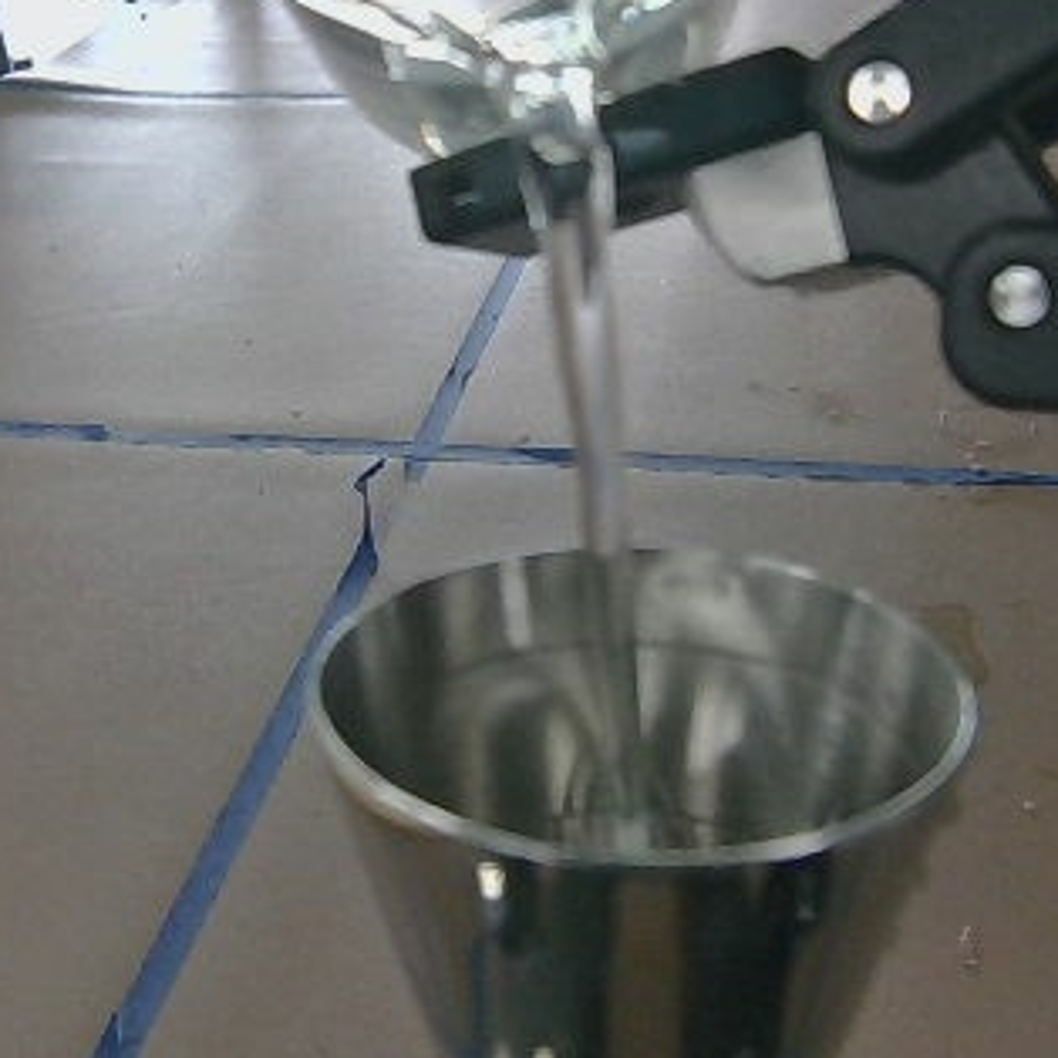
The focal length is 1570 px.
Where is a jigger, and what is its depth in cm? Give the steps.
Location: (638, 982)
Opposite edges: (365, 859), (918, 859)
Apparent size = 918 - 365 = 553 px
Actual size ~ 5.4 cm
Depth = focal length * actual size / apparent size = 1570 * 5.4 / 553 = 15.3 cm
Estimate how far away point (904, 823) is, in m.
0.15
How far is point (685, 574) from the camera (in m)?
0.19
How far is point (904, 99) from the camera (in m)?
0.12
